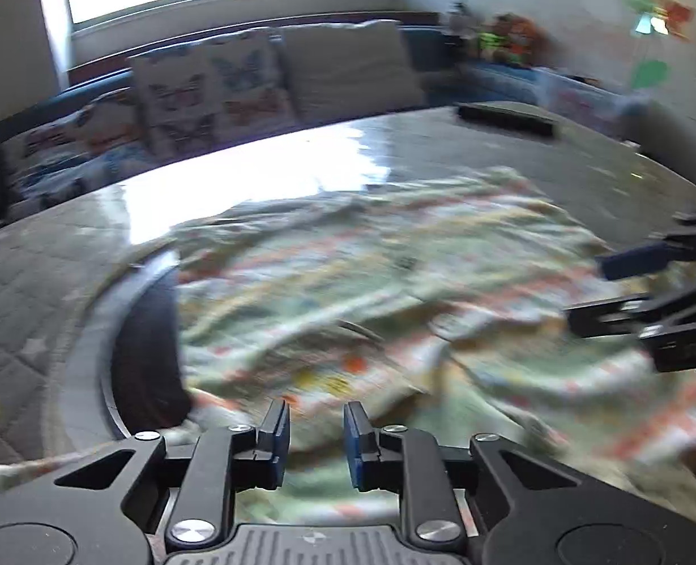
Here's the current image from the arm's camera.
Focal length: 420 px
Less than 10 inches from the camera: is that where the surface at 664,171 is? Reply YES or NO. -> NO
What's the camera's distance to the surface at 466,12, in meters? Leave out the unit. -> 1.941
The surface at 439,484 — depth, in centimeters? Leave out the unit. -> 7.4
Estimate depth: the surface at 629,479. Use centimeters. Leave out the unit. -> 14.9
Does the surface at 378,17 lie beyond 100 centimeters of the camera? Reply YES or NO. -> YES
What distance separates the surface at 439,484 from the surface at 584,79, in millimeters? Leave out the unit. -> 1875
